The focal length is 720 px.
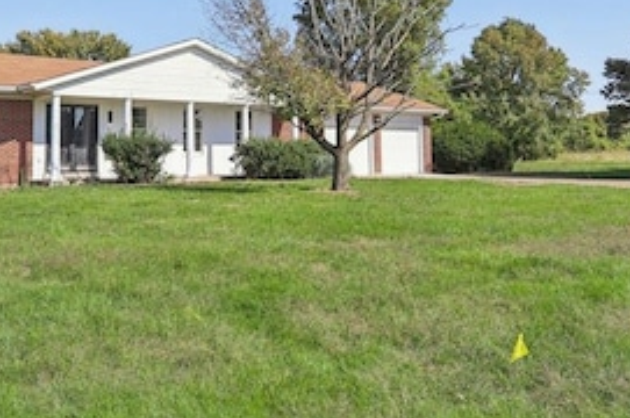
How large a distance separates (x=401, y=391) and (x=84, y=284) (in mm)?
3470

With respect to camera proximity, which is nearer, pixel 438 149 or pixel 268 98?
pixel 268 98

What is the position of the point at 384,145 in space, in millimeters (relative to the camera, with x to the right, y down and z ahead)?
(2376, -2308, 25515)

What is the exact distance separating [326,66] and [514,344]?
11.8 meters

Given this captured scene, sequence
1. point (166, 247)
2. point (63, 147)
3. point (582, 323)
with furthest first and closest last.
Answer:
point (63, 147) > point (166, 247) > point (582, 323)

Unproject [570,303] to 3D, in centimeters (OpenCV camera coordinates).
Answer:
(181, 64, 556)

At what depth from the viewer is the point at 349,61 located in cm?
1591

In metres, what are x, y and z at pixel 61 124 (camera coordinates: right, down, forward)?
(-7.21, -2.41, 19.91)

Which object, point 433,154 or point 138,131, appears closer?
point 138,131

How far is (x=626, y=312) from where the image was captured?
17.6 ft

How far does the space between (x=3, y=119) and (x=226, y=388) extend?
56.2 ft

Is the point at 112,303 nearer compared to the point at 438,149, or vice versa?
the point at 112,303

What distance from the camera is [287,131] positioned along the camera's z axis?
2386 cm

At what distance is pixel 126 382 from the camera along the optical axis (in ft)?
13.6

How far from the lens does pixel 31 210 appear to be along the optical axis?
11.7 metres

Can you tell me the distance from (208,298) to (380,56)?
1126 cm

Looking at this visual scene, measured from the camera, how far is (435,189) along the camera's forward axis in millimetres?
15065

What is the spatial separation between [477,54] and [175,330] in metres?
37.8

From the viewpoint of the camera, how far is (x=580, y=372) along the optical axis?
14.1 ft

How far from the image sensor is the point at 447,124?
29.8 metres

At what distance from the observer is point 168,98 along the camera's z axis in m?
20.4

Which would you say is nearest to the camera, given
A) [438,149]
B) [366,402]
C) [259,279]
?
[366,402]

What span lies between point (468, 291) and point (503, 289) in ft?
0.89
